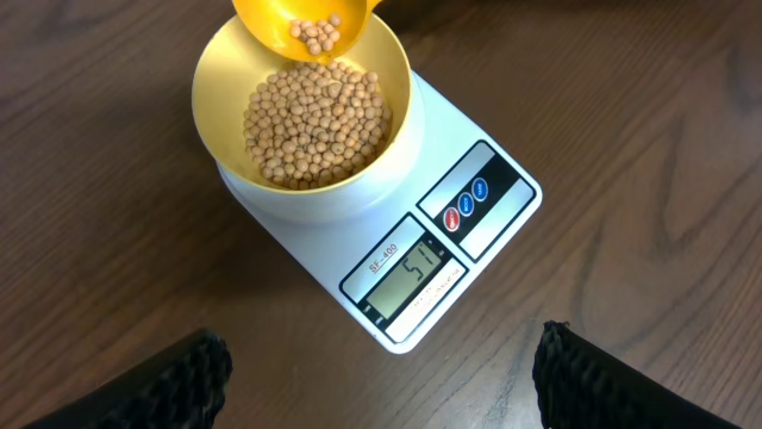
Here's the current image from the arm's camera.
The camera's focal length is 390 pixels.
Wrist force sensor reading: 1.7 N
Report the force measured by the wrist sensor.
The wrist sensor measures a force of 1.7 N.
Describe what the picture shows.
A yellow scoop is held over a bowl of small tan beans on a white digital kitchen scale, which sits on a dark wooden surface with two black gripper fingers at the bottom of the view.
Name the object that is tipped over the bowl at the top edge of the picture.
It is a yellow scoop holding a few small round beans.
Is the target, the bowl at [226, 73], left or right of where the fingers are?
Going by the photo, left.
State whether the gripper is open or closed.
The gripper is open.
